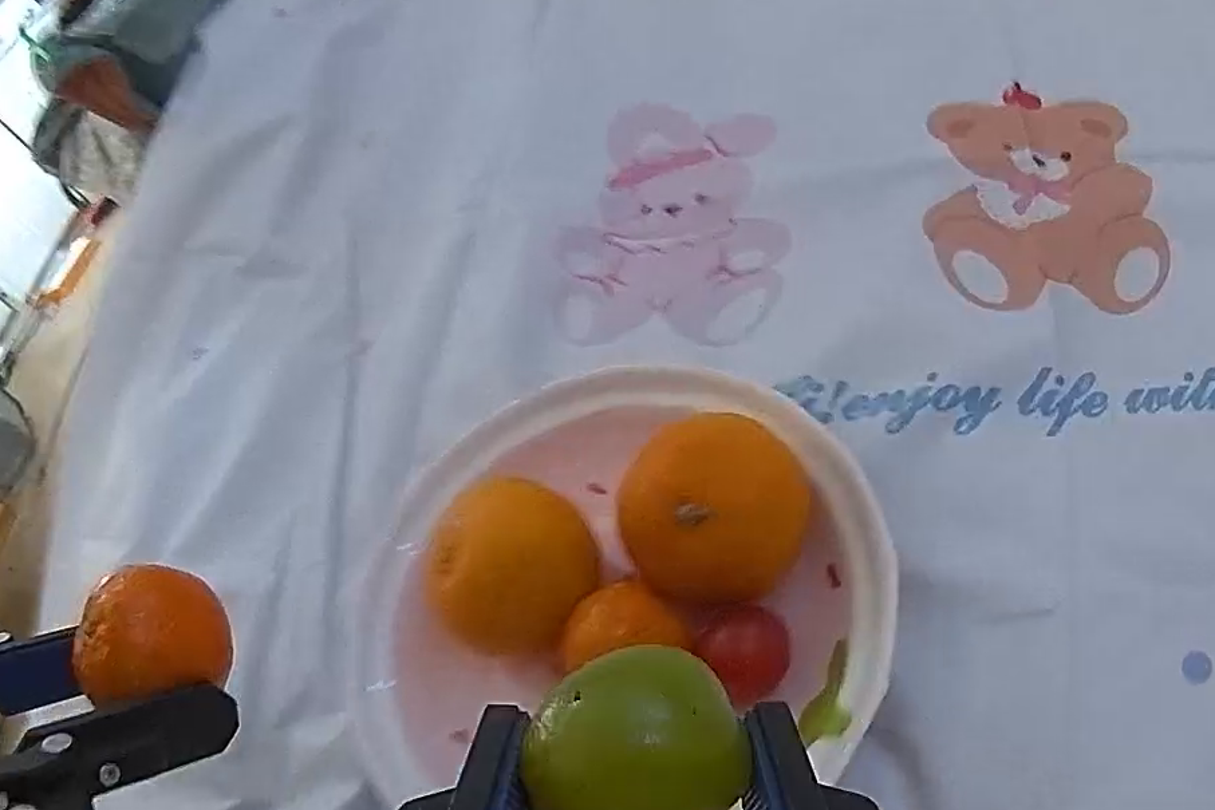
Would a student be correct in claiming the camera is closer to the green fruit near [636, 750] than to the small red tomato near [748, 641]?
Yes.
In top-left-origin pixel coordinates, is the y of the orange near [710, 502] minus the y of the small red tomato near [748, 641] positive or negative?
Negative.
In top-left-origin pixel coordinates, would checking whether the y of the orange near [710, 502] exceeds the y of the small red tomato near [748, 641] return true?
No.
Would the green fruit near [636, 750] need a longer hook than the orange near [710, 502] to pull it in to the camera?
No.
